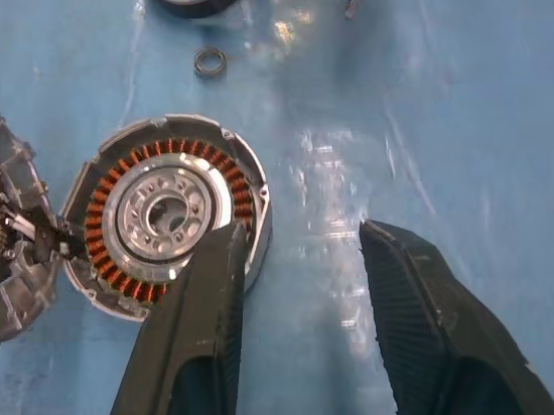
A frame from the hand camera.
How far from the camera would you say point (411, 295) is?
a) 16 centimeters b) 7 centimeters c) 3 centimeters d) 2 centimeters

b

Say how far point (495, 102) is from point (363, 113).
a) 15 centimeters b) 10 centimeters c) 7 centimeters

c

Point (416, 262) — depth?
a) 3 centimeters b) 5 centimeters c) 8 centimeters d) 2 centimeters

c

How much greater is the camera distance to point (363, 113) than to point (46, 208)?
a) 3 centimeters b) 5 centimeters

b

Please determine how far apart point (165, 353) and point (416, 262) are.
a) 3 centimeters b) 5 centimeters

b

